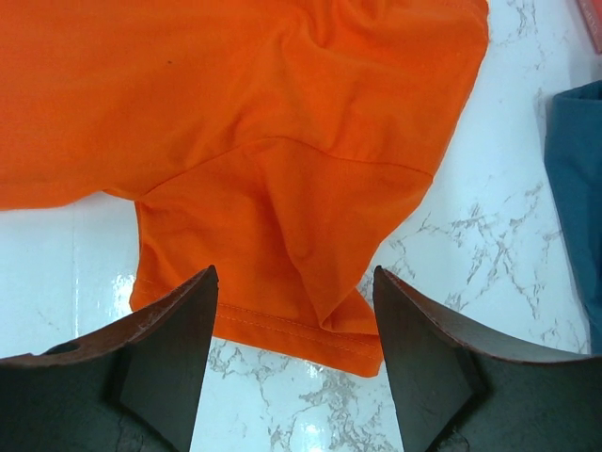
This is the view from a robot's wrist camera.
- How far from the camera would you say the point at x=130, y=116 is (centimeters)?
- approx. 21.7 centimeters
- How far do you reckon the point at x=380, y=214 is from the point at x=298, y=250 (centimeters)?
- approx. 5.4 centimeters
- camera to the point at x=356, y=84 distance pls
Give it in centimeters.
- approx. 23.3 centimeters
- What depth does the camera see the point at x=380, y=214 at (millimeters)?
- approx. 217 millimeters
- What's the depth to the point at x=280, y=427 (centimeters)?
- approx. 21.4 centimeters
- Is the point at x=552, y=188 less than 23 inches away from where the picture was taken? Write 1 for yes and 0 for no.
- 1
